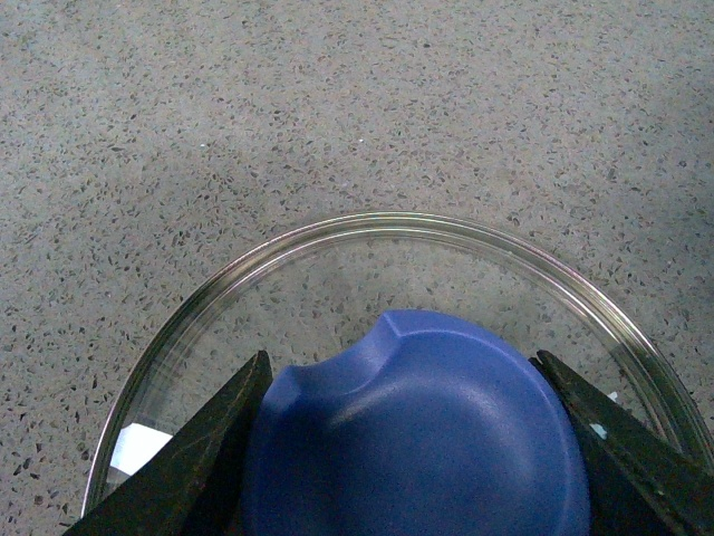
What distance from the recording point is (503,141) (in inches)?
7.28

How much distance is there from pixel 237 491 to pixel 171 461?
0.71 inches

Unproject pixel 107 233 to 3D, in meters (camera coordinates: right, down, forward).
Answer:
(-0.093, -0.015, 0.166)

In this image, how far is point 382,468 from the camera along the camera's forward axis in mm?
82

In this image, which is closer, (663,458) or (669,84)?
(663,458)

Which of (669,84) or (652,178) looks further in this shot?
(669,84)

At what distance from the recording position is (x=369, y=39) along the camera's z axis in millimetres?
222

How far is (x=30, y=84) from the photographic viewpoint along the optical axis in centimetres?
21.2

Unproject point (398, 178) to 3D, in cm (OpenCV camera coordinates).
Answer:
(1.7, -3.8, 17.6)

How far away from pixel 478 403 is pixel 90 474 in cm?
10.4

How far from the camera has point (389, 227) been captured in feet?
0.511

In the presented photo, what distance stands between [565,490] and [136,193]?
6.82 inches

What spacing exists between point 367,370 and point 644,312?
0.110 meters

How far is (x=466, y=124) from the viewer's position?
0.624 ft

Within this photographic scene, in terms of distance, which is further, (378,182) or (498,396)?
(378,182)

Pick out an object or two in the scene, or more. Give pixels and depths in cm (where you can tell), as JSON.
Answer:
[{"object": "lid knob", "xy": [424, 448], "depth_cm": 8.2}, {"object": "table", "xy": [224, 112], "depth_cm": 19.8}, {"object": "glass lid", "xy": [368, 262]}]

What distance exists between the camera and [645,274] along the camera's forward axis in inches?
6.01

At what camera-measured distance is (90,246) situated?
0.163 m
